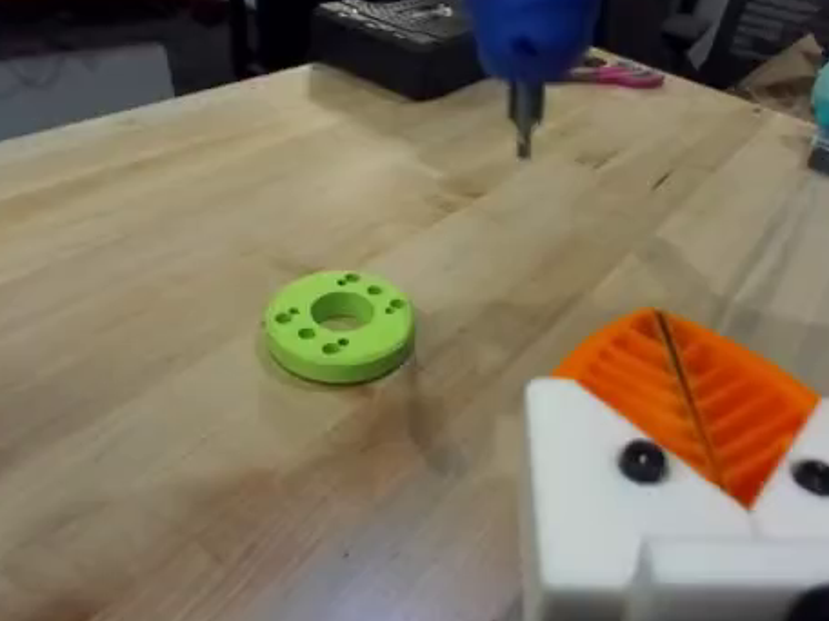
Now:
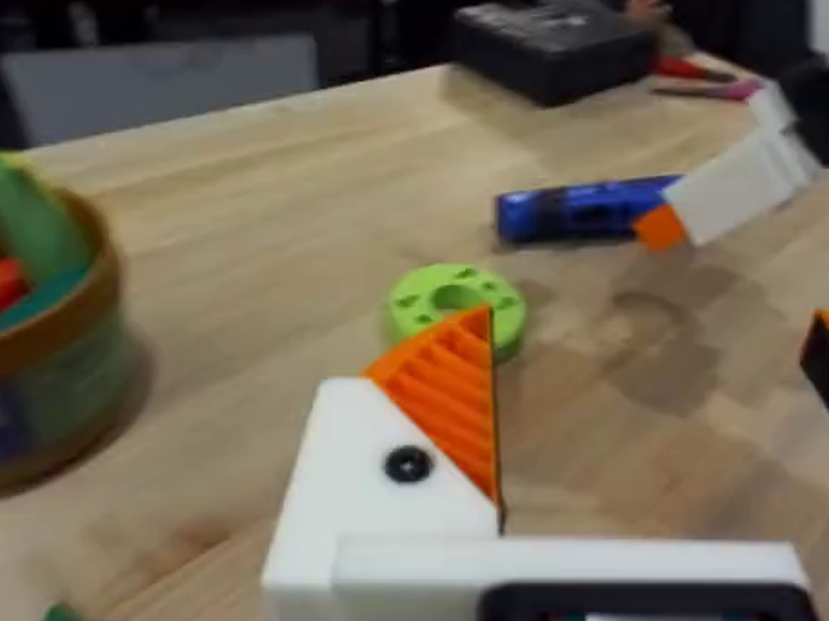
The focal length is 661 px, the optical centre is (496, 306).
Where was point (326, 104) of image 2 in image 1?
[179, 113]
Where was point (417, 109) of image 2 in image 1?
[282, 113]
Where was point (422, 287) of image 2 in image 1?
[303, 299]
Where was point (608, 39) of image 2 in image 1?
[477, 27]
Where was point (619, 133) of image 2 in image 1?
[494, 123]
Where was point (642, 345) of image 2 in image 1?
[538, 334]
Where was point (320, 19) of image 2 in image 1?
[176, 29]
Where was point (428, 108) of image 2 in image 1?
[294, 110]
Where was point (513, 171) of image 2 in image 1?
[390, 169]
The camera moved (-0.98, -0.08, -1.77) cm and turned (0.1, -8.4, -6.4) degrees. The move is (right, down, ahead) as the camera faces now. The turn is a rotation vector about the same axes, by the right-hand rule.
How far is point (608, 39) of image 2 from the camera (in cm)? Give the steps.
Same point in image 1: (477, 27)
Lens distortion: small
Without the rotation = (477, 27) rotated by (-0.1, 8.4, 6.4) degrees = (606, 31)
Parallax in y = 31 − 39 = -8 px, too small to triangulate
Depth ≈ 77.7 cm
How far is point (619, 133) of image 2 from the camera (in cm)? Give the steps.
Same point in image 1: (494, 123)
Lens distortion: small
Without the rotation = (494, 123) rotated by (-0.1, 8.4, 6.4) degrees = (612, 128)
Parallax in x = 612 − 619 = -7 px, too small to triangulate
Depth ≈ 72.1 cm
